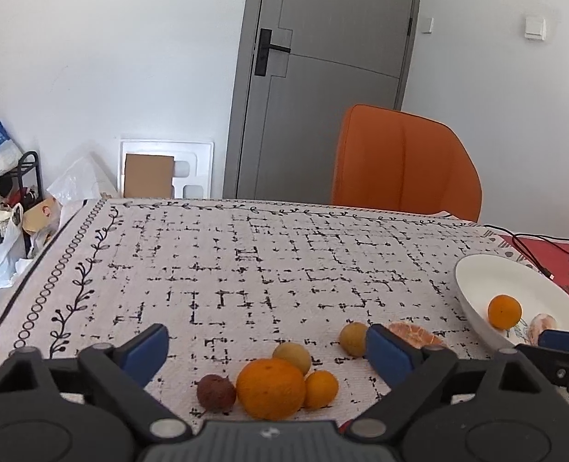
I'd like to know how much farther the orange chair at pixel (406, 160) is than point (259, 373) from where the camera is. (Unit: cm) 65.6
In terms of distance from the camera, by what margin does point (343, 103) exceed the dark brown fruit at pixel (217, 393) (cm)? 146.4
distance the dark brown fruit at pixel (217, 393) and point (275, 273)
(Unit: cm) 16.9
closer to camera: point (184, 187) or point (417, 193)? point (417, 193)
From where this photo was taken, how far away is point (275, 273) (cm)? 34.3
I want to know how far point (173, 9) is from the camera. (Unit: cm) 127.8
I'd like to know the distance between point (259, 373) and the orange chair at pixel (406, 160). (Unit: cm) 78.4
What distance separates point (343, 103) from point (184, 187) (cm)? 90.6
